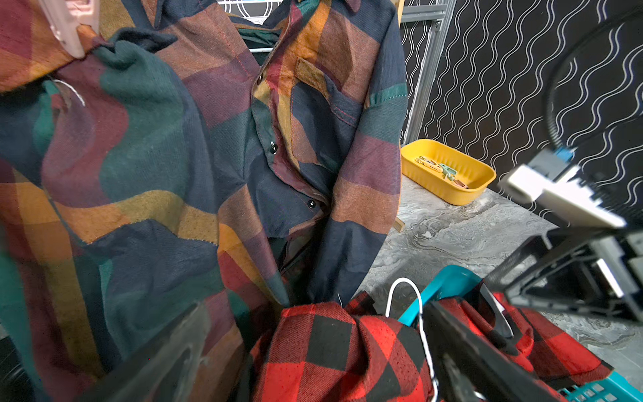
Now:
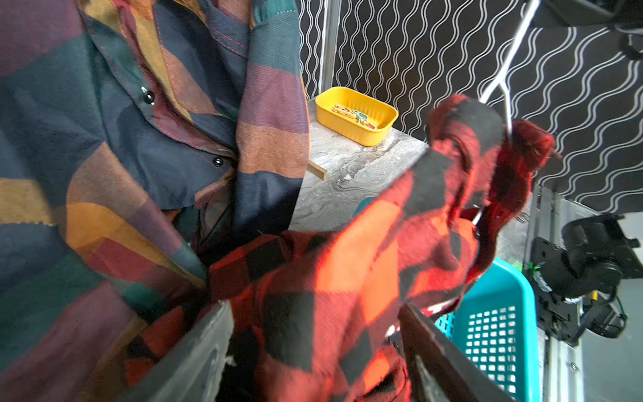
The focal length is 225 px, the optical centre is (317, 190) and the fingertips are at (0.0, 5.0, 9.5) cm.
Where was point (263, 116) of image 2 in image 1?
[362, 176]
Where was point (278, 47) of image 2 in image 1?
[385, 123]
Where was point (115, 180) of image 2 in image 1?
[245, 212]
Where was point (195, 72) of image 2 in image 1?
[309, 132]
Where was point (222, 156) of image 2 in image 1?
[315, 200]
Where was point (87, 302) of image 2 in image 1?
[212, 302]
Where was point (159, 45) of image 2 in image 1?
[290, 113]
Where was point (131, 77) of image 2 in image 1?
[267, 135]
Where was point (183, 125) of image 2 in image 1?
[290, 170]
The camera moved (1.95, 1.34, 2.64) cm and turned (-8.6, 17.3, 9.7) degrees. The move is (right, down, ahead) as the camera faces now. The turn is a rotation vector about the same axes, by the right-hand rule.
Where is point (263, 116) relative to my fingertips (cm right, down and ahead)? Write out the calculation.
Same point in image 1: (362, 176)
Lens distortion: small
Corrected for the turn = (362, 176) rotated by (8.6, -17.3, -9.7) degrees = (288, 140)
Shift in x = 288 - 263 = 25 px
Pixels from centre = 288 - 317 = -29 px
Depth = (focal length * move right - pixels from centre * move ahead) / shift = (225 * 1.95 - (-29) * 2.64) / 25 = (438.75 - (-76.56)) / 25 = 515.31 / 25 = 20.6 cm
Right of the camera ≈ -4.9 cm
Down from the camera ≈ -6.4 cm
From the fingertips = (right, down, depth) - fingertips = (-4.9, -6.4, 20.6) - (0.0, 5.0, 9.5) = (-4.9, -11.4, 11.1) cm
Between the fingers? no
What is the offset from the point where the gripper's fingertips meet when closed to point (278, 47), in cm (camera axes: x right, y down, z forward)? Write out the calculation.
Same point in image 1: (385, 123)
Lens distortion: small, but non-square pixels can throw off triangulation
Depth ≈ 18.6 cm
Right of the camera ≈ -3.2 cm
Down from the camera ≈ -11.1 cm
From the fingertips = (right, down, depth) - fingertips = (-3.2, -11.1, 18.6) - (0.0, 5.0, 9.5) = (-3.2, -16.1, 9.1) cm
Between the fingers? no
